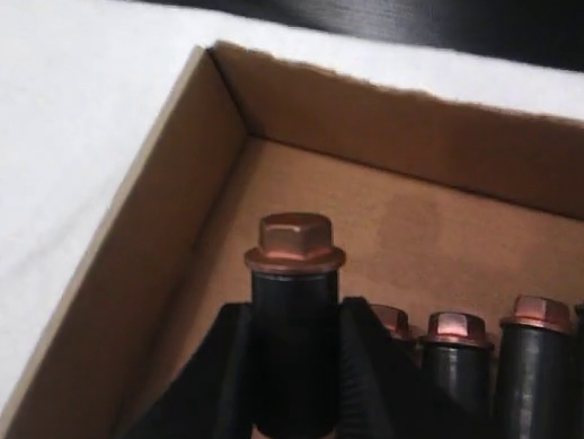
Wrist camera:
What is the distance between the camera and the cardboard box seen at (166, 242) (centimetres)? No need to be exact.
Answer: 17 cm
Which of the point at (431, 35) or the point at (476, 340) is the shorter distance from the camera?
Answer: The point at (476, 340)
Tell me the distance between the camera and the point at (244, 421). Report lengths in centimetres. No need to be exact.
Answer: 11 cm
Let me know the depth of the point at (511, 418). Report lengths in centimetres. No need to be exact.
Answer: 14 cm
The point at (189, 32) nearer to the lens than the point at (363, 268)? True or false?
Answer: False
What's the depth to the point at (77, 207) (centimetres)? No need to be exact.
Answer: 19 cm
